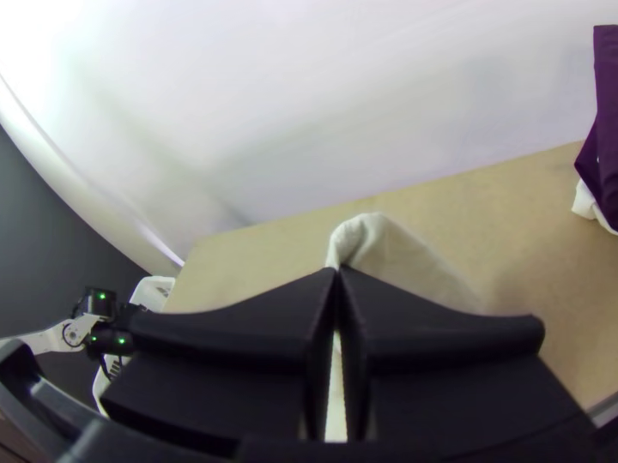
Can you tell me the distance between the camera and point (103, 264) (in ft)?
4.61

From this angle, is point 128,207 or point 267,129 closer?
point 267,129

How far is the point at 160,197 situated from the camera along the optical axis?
0.86 meters

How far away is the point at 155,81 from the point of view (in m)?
0.50

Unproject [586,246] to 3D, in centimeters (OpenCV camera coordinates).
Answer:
(27.7, 2.7, 19.9)

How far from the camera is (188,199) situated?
825 millimetres

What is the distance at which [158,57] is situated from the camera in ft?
1.48

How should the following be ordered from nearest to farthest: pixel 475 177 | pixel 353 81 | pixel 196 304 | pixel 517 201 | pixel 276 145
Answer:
pixel 517 201, pixel 475 177, pixel 353 81, pixel 276 145, pixel 196 304

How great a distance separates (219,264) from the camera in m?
0.68

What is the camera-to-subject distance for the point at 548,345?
185 millimetres

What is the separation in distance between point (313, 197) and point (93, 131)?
2.337 ft

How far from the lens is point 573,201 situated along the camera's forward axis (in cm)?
23.1

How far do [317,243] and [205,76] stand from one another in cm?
36.9

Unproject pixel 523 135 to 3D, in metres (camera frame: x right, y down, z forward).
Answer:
(0.342, -0.147, 0.363)

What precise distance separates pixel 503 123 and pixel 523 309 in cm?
30.2

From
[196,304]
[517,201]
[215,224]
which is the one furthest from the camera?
[215,224]

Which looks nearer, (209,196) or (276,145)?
(276,145)

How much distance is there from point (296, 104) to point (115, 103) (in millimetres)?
497

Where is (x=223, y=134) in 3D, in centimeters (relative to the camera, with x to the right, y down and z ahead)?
(-18.4, -20.0, 58.0)

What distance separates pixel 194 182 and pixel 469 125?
66.8 cm

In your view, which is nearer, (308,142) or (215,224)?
(308,142)

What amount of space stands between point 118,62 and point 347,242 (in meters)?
0.68

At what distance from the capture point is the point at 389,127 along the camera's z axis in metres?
0.45
